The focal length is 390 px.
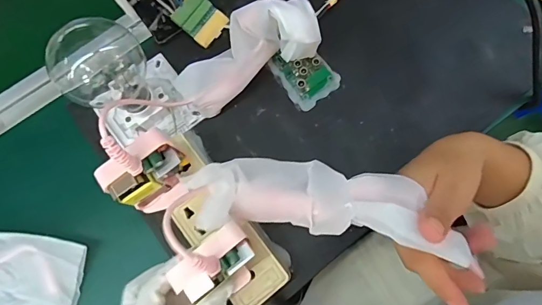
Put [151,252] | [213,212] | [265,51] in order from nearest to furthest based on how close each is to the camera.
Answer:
[213,212], [265,51], [151,252]

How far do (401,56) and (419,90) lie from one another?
0.041 meters

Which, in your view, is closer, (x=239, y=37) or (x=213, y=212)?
(x=213, y=212)

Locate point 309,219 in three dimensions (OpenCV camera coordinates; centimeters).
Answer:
(3.0, 4.9, 29.3)

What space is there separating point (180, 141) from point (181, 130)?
0.035 meters

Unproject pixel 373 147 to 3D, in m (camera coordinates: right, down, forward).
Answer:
(0.104, -0.006, 0.386)

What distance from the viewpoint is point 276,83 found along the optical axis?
40.9 cm

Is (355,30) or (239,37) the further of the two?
(355,30)

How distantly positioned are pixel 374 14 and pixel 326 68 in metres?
0.085

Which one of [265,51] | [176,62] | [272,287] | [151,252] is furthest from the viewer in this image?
[151,252]

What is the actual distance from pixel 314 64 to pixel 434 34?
0.141 m

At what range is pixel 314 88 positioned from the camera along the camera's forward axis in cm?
39.8

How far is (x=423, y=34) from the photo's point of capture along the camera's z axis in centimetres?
41.0

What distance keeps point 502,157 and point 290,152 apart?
19.2 centimetres

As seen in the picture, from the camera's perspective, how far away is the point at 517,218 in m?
0.337

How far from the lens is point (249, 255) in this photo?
300mm

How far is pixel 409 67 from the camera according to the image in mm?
403

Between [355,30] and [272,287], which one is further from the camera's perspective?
[355,30]

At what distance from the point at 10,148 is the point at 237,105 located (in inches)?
10.08

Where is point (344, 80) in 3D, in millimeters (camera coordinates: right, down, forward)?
(79, -77, 404)

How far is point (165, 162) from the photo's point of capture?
0.322m

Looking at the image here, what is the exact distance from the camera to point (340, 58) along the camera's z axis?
406mm

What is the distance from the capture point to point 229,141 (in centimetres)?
40.3
